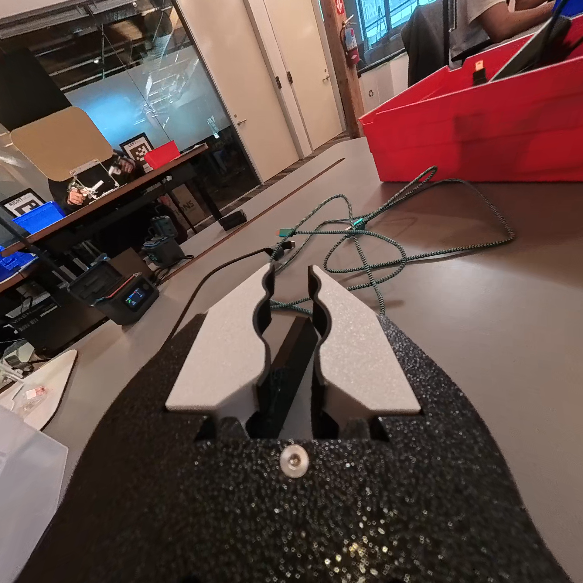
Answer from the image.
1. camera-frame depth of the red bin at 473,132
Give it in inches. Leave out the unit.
10.5
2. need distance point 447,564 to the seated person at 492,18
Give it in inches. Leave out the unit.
84.7
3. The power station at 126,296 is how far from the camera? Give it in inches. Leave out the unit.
14.8
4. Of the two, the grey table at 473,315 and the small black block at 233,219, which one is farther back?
small black block
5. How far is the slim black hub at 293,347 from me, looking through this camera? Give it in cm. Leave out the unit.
18.0
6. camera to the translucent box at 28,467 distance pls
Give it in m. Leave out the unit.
0.188
